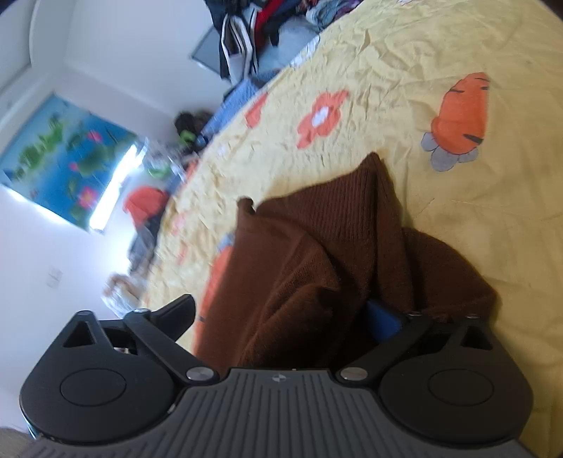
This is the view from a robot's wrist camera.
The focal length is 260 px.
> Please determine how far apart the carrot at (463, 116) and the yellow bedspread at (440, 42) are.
0.114 metres
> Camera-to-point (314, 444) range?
0.037 metres
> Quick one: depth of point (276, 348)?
0.115 metres
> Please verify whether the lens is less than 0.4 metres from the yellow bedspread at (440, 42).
yes
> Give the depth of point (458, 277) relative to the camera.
0.108 metres
